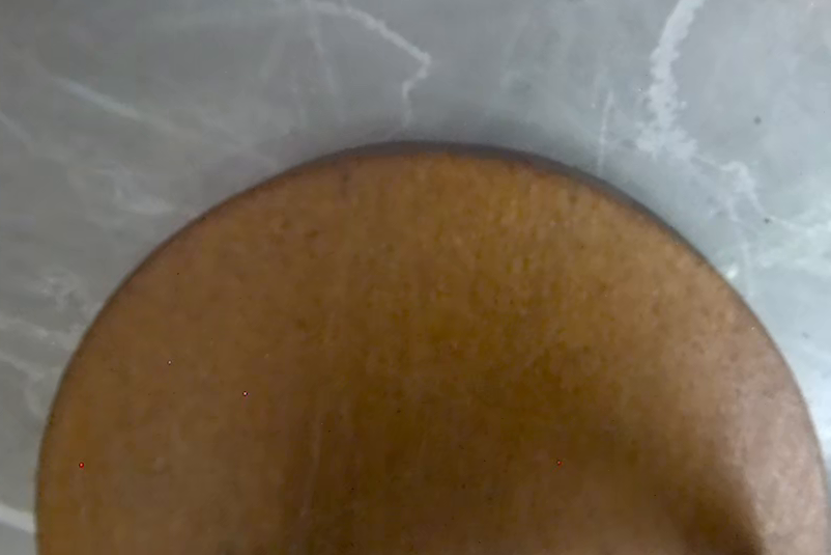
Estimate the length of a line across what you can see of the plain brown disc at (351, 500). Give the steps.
Real size ≈ 10.6 cm
Endpoints: (35, 500), (827, 500)
Size in pixels = 827 - 35 = 792 px
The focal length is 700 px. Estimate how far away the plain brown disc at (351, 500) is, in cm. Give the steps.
Distance from the camera = focal length × real size / size in pixels = 700 × 10.6 / 792 = 9.4 cm
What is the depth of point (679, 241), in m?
0.086
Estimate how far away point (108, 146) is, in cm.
9.5
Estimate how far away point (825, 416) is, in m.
0.103
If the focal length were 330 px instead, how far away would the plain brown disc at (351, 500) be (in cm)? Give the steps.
Distance from the camera = focal length × real size / size in pixels = 330 × 10.6 / 792 = 4.4 cm
